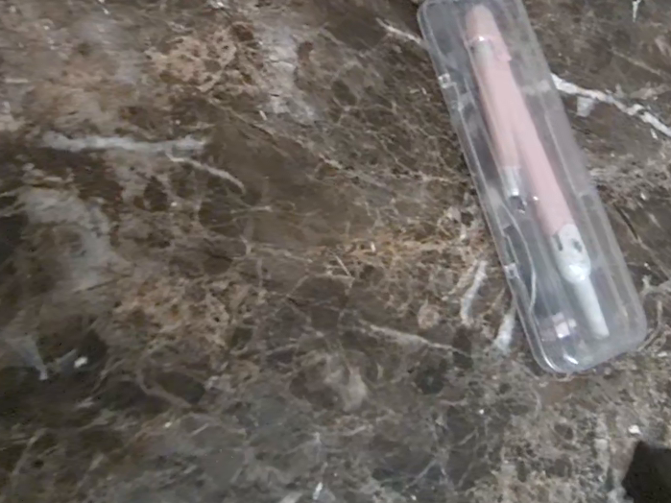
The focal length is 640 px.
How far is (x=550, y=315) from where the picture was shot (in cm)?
23.3

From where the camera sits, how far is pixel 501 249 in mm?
238

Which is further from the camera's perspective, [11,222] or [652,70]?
[652,70]

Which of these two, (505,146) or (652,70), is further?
(652,70)

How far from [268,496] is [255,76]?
11.9 cm

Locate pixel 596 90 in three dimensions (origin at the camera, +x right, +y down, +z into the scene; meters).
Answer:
(0.116, -0.068, 0.286)

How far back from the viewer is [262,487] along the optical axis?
0.19 metres

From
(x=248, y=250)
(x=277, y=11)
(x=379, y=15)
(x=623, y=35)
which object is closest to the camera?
(x=248, y=250)

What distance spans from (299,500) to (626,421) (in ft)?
0.42

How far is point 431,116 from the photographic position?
242mm

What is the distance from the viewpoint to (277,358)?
0.20 metres

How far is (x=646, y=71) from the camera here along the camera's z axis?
1.002ft

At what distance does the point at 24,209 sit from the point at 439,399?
0.449 ft

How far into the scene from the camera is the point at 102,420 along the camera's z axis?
17.3 centimetres

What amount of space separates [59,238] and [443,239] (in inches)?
4.99

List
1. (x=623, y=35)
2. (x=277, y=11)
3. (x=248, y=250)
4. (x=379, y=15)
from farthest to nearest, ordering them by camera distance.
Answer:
(x=623, y=35) → (x=379, y=15) → (x=277, y=11) → (x=248, y=250)

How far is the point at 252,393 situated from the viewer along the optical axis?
0.19m

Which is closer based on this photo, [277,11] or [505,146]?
[277,11]

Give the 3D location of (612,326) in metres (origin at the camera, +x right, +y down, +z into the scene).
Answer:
(0.097, 0.022, 0.240)

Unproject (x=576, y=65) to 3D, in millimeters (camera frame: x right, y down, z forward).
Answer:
(107, -79, 284)

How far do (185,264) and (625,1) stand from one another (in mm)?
255

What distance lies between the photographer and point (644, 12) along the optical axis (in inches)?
12.49
